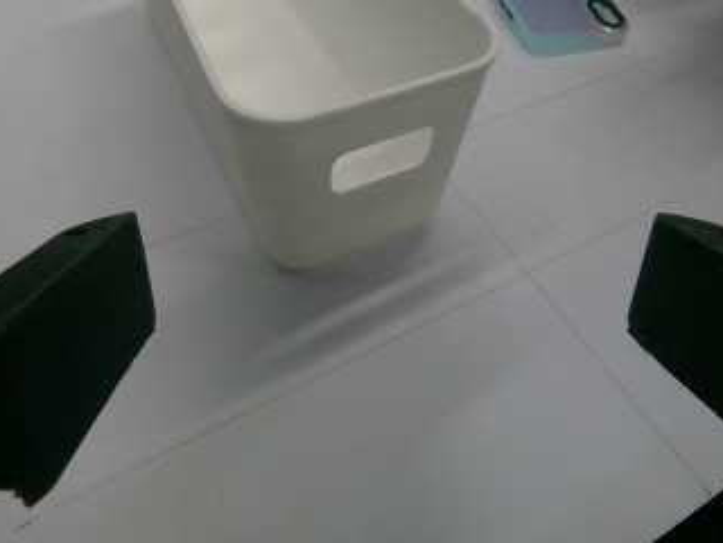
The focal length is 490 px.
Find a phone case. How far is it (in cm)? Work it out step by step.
Location: (561, 28)
Edges: (511, 27), (626, 27)
Span in the image = 626 − 511 = 115 px
True span ≈ 7.5 cm
Depth = focal length × true span ÷ span in the image = 490 × 7.5 ÷ 115 = 32.0 cm
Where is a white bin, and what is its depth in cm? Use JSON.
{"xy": [333, 84], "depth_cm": 28.9}
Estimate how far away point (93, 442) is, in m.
0.181
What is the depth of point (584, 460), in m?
0.184
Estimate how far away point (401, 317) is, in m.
0.213
